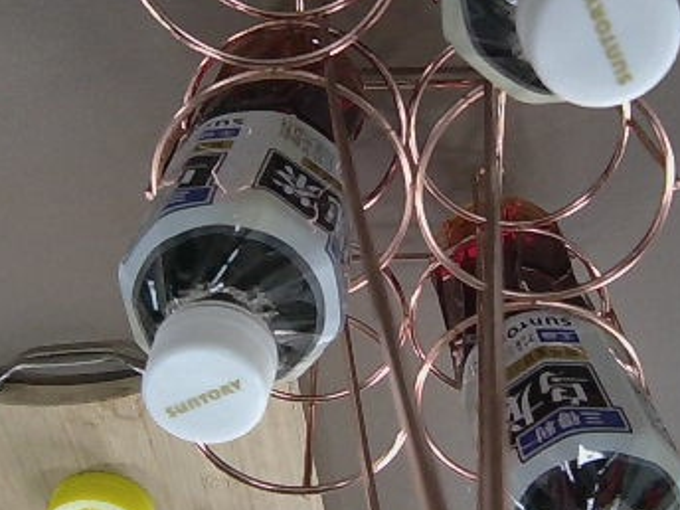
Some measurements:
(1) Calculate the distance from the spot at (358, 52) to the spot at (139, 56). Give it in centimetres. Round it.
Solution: About 10cm.
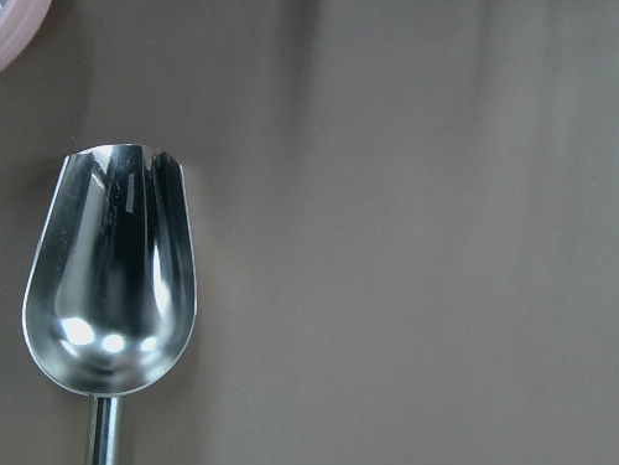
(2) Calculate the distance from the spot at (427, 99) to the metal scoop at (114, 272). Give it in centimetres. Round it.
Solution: About 21cm.
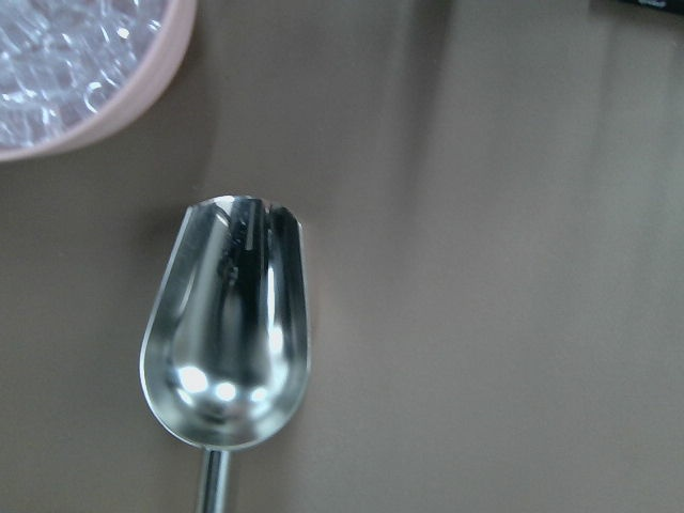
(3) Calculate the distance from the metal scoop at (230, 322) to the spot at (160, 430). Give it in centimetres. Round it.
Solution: About 10cm.
